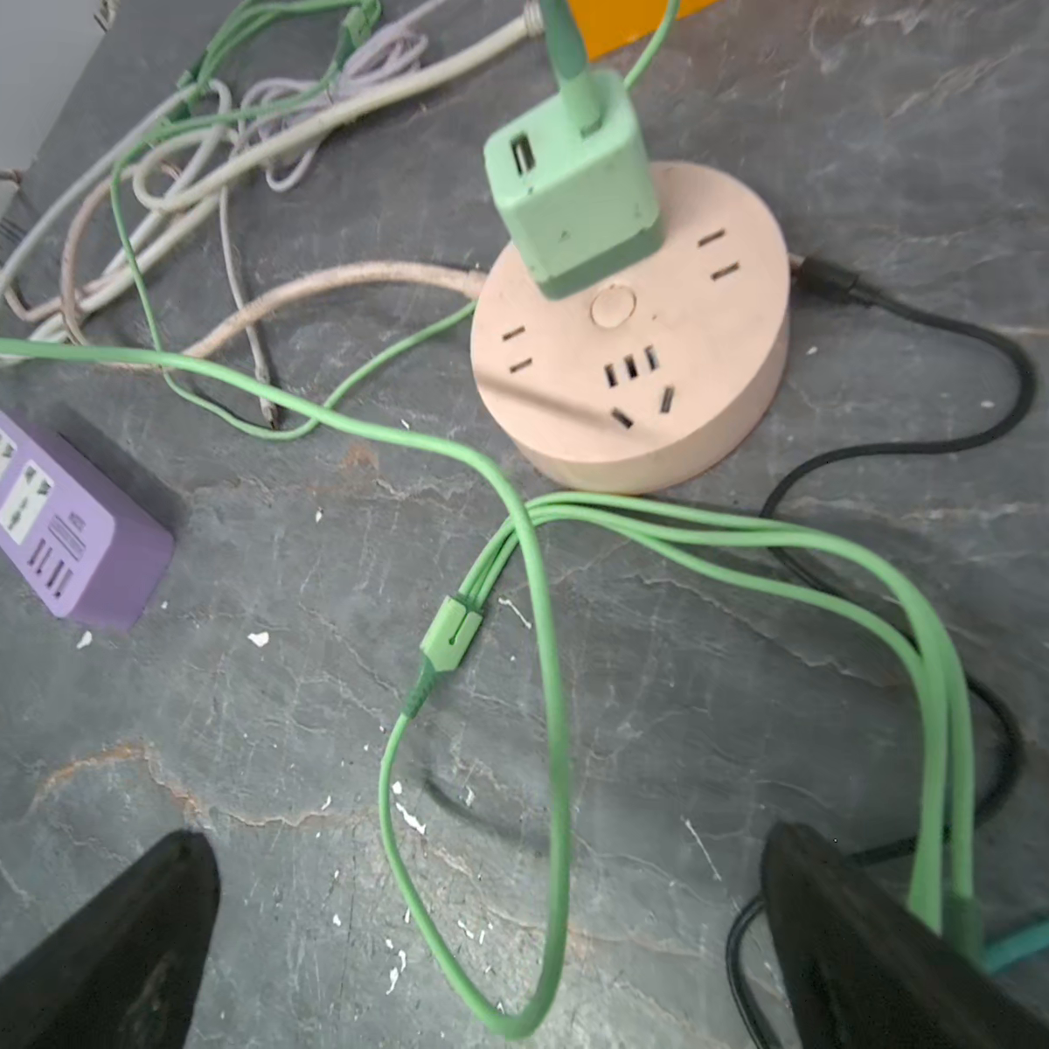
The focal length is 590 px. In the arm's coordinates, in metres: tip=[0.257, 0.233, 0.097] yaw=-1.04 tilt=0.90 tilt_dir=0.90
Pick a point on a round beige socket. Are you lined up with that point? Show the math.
Round beige socket: at (624, 377)
Going straight down, the gripper lands at: (607, 805)
Offset right in the picture ≈ 0.021 m
Offset up in the picture ≈ 0.114 m
Picture right, in the arm's axes = (cos(yaw), sin(yaw)) = (cos(-1.04), sin(-1.04)) = (0.506, -0.862)
Picture up, in the arm's axes = (-sin(yaw), cos(yaw)) = (0.862, 0.506)
Move = offset right × picture right + offset up × picture up = 0.021 × (0.506, -0.862) + 0.114 × (0.862, 0.506) = (0.109, 0.040) m
Goal = tip + move = (0.257, 0.233) + (0.109, 0.040) = (0.366, 0.273) m
Distance to move = √(0.109² + 0.040²) = 0.116 m
Lined up (within 0.02 m)? 0.116 ≥ 0.02, so no
